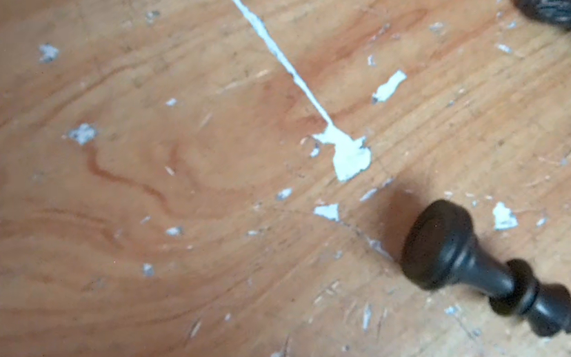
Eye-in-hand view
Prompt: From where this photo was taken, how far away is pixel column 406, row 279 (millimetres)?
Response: 106 millimetres

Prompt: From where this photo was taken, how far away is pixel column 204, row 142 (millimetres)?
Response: 107 millimetres

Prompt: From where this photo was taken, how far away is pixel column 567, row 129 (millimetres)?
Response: 120 millimetres

